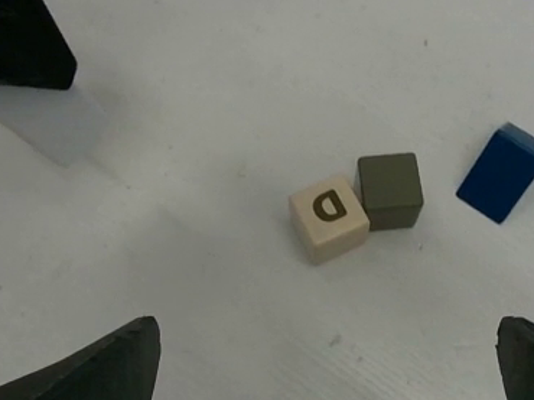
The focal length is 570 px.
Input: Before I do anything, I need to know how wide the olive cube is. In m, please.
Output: 0.029
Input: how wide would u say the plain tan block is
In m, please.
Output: 0.031
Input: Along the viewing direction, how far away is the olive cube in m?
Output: 0.273
